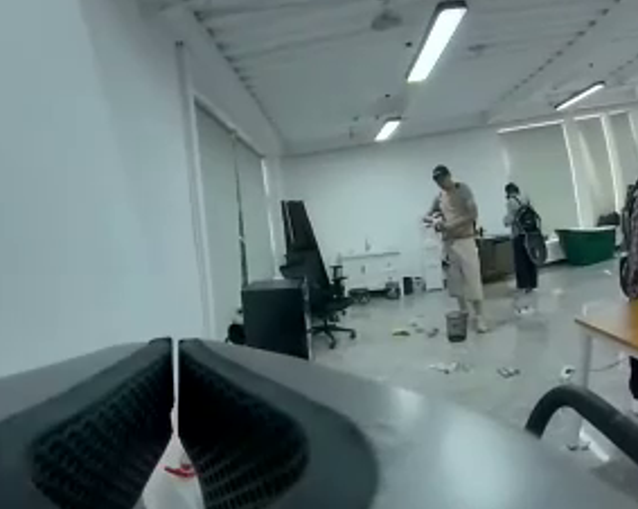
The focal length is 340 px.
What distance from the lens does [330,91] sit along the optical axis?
3.68 metres

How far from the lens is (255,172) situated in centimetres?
457.8

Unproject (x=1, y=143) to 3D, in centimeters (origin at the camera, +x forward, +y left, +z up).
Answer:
(55.0, 76.1, 24.9)

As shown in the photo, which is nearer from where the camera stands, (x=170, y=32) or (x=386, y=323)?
(x=170, y=32)

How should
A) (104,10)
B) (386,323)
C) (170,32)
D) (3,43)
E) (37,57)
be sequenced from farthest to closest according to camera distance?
(386,323)
(170,32)
(104,10)
(37,57)
(3,43)

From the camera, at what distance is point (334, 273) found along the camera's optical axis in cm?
528.7

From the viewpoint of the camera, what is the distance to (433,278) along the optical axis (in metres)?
5.73

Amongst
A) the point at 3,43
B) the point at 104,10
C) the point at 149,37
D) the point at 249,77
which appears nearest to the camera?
the point at 3,43

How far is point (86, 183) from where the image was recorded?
3.000 feet

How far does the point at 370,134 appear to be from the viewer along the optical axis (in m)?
4.79

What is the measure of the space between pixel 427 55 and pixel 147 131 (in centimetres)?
217.6

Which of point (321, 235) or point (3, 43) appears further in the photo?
point (321, 235)

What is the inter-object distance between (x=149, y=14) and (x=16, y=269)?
5.172 ft

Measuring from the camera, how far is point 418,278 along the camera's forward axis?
18.642 feet

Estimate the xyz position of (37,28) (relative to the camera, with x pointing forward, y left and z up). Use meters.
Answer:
(0.617, 0.797, 0.672)

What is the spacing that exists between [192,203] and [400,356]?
2.72 metres

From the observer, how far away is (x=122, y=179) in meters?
1.14

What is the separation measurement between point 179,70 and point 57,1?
1.13m

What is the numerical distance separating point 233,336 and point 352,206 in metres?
2.85

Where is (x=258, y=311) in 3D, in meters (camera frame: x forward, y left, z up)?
(2.239, 0.377, -0.377)

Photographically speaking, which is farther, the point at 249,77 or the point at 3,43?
the point at 249,77

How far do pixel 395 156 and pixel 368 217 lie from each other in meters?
0.98

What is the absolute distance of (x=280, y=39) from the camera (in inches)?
93.41
